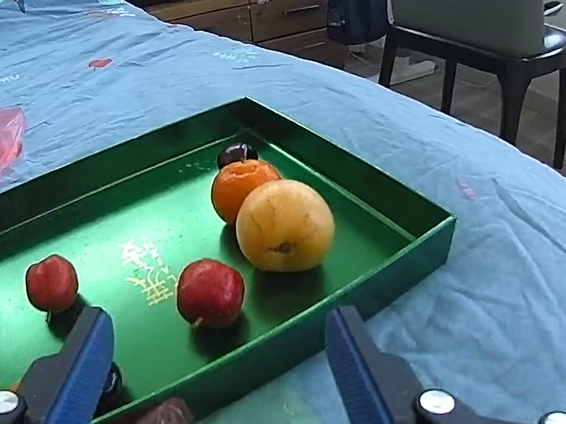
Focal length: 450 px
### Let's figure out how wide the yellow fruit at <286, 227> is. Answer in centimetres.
5.2 centimetres

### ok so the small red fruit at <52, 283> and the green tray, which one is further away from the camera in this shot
the green tray

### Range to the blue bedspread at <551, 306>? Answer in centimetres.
17.6 centimetres

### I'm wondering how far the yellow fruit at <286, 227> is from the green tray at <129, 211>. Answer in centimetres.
13.9 centimetres

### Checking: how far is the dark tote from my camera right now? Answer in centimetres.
147.4 centimetres

